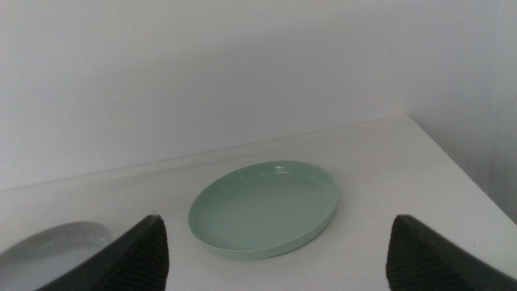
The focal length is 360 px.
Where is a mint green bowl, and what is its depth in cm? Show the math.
Pixel: (262, 210)
Endpoints: (191, 230), (337, 190)
Size in the image = √((337 - 191)² + (230 - 190)²) = 151 px
Actual size ≈ 17.9 cm
Distance from the camera = focal length · actual size / size in the image = 360 · 17.9 / 151 = 42.7 cm
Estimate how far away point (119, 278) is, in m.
0.08
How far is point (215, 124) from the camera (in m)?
0.64
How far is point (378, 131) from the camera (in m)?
0.59
